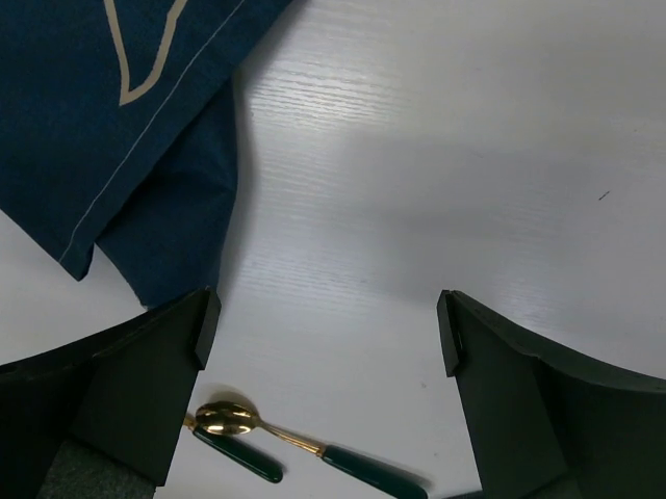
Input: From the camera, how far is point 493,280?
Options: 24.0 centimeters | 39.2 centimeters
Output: 24.0 centimeters
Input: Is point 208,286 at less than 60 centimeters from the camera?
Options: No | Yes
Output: Yes
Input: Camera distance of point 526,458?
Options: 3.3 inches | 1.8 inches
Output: 3.3 inches
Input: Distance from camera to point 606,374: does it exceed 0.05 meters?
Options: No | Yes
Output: Yes
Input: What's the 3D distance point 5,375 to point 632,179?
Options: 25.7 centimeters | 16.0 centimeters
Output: 25.7 centimeters
